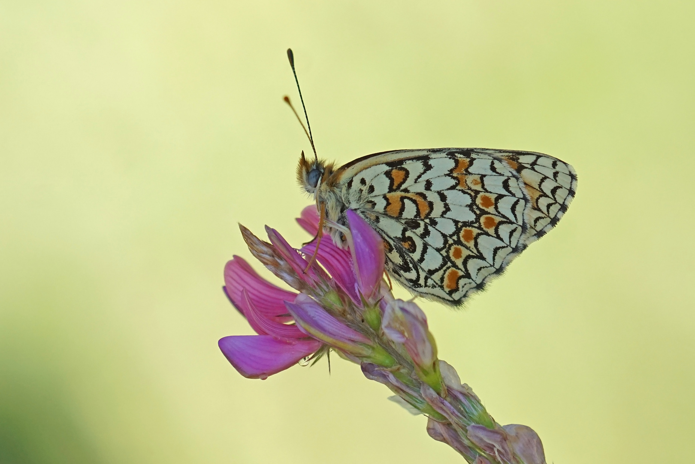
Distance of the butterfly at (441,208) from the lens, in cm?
7.6

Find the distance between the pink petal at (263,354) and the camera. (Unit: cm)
6.8

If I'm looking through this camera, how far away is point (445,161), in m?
0.076

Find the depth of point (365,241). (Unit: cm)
6.7

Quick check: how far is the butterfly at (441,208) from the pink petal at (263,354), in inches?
0.9

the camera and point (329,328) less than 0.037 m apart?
No.

